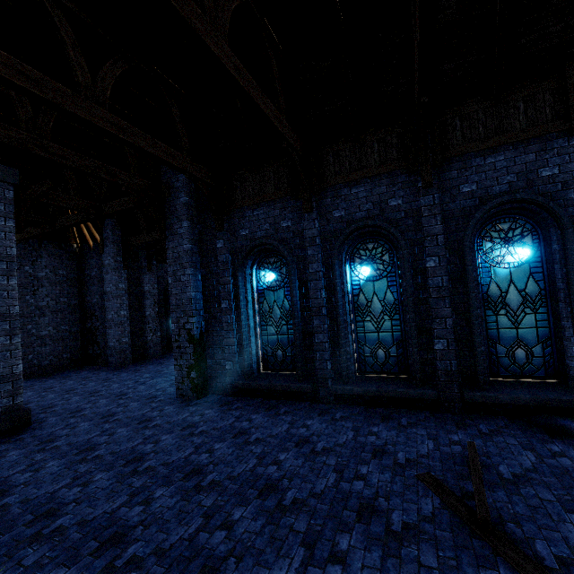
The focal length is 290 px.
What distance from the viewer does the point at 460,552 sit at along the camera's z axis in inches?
125

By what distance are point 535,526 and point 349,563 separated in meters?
2.30

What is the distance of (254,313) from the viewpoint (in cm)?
913

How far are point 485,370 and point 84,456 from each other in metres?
8.82

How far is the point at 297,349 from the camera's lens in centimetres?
793

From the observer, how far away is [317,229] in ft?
26.0

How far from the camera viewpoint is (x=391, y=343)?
7.57 m

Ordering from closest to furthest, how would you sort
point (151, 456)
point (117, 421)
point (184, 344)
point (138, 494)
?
point (138, 494), point (151, 456), point (117, 421), point (184, 344)

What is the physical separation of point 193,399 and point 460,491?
7.43m

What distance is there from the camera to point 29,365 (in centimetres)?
1444

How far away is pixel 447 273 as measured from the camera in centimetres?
666

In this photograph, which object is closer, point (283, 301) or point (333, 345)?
point (333, 345)

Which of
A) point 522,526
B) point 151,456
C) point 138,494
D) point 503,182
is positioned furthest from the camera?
point 503,182

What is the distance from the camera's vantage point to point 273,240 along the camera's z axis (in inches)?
328

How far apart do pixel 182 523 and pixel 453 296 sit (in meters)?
6.67

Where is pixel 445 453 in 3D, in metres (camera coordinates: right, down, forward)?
(2.80, 2.94, 5.07)

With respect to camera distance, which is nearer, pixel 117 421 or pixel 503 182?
pixel 503 182

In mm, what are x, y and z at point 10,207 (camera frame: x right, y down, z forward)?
(-7788, -2234, 8078)

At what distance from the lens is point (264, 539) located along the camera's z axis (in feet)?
11.7

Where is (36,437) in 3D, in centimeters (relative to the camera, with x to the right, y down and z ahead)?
(-629, 377, 721)

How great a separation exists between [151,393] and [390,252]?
926 centimetres

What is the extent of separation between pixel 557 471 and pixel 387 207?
19.1 ft

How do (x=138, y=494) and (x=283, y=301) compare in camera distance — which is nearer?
(x=138, y=494)
